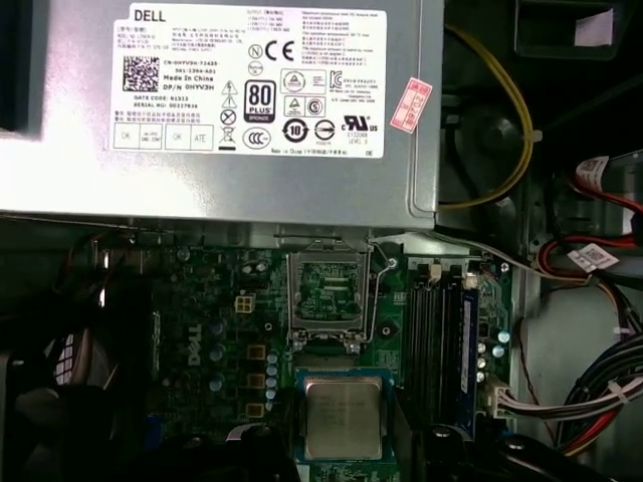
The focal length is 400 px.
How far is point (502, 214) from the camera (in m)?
0.265
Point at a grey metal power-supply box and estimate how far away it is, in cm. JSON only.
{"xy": [59, 181], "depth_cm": 11.1}
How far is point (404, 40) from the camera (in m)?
0.112
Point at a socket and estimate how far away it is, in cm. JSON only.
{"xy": [324, 292], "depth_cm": 25.4}
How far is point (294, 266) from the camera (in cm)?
25.2
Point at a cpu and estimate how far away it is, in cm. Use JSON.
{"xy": [344, 417], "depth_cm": 15.1}
